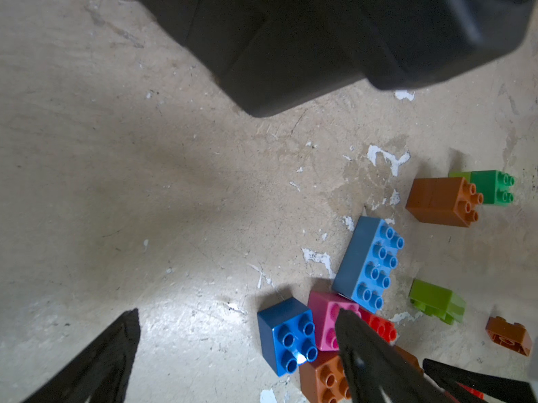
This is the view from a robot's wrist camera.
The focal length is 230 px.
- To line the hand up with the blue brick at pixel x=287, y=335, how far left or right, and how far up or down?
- Relative to where the gripper currently aims, the blue brick at pixel x=287, y=335 lies 1.1in right and 1.9in down.
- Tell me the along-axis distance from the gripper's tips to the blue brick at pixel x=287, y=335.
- Looking down the gripper's axis, the fingertips are behind the blue brick at pixel x=287, y=335 by 1.1in.
